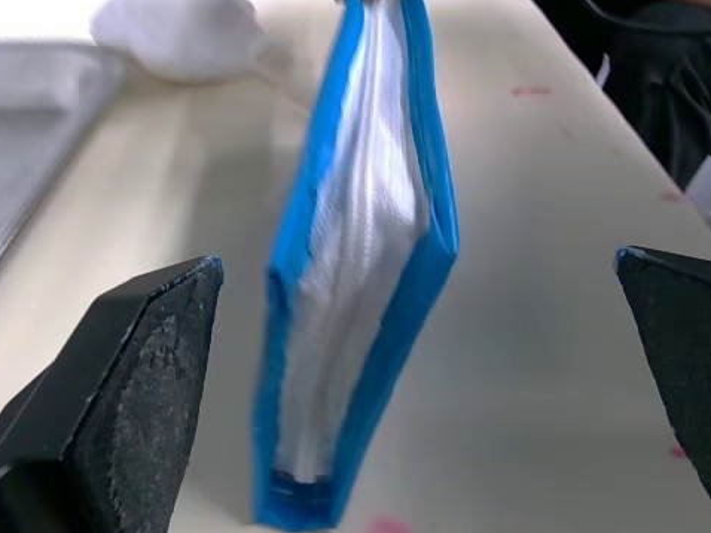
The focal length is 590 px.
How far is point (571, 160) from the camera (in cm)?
24.9
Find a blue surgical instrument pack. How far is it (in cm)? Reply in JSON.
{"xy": [365, 228], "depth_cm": 11.6}
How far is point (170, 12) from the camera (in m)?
0.284
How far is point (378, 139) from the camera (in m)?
0.133
